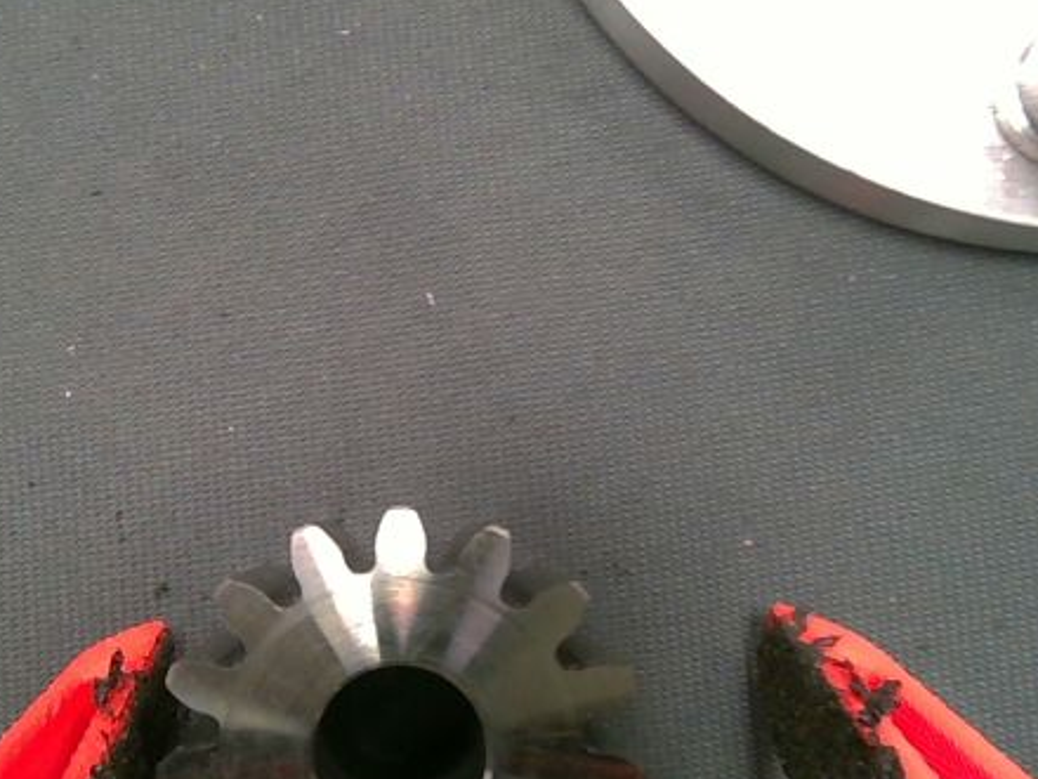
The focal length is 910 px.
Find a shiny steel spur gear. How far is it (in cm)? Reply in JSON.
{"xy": [444, 773], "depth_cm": 8.2}
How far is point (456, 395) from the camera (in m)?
0.103
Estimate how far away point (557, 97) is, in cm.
10.8
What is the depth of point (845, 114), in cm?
9.8
